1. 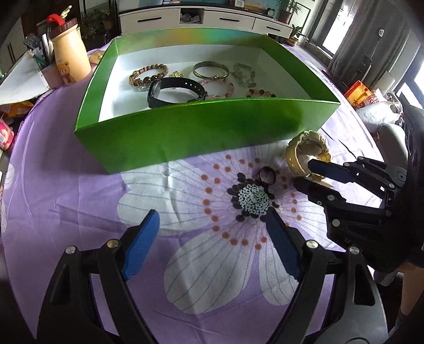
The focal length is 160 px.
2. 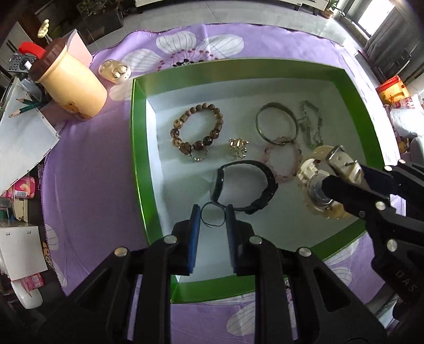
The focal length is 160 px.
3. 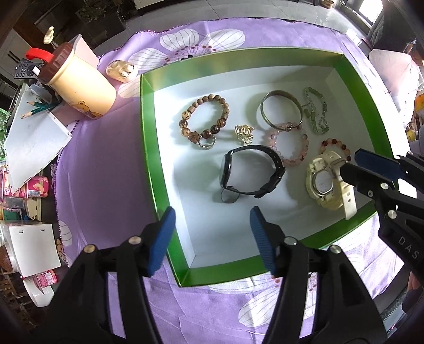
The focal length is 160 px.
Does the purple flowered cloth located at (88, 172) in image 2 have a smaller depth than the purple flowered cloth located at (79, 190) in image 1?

Nope.

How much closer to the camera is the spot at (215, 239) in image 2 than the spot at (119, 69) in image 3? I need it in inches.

1.5 inches.

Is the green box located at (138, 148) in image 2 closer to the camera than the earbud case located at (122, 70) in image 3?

Yep.

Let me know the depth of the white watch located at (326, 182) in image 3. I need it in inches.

6.1 inches.

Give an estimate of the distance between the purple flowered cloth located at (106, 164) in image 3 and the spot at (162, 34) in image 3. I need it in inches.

11.0 inches.

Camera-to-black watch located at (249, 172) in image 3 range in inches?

7.3 inches.

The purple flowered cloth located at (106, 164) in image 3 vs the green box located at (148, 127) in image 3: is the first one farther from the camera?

Yep.

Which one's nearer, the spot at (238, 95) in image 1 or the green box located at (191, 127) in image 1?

The green box located at (191, 127) in image 1.

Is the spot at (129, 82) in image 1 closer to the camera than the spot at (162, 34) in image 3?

Yep.

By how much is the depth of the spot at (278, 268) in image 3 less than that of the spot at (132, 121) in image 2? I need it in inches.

2.3 inches.

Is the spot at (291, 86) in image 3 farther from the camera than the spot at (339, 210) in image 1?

Yep.

